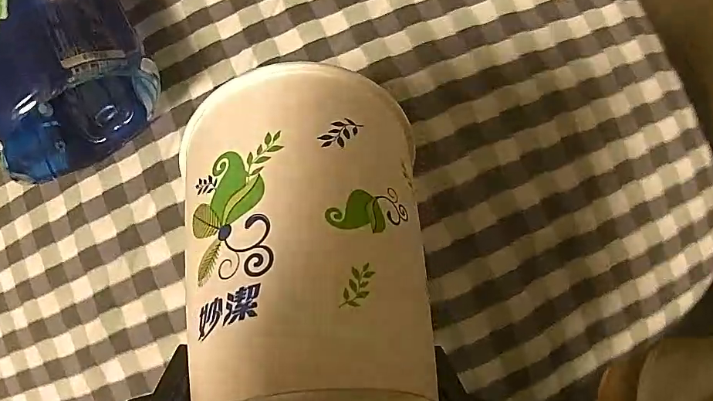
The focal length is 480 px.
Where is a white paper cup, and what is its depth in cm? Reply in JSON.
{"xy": [306, 248], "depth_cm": 8.9}
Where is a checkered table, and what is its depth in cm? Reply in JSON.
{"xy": [481, 32], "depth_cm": 17.4}
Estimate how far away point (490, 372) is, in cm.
17.0
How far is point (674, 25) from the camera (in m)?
0.371
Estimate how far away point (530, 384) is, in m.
0.169
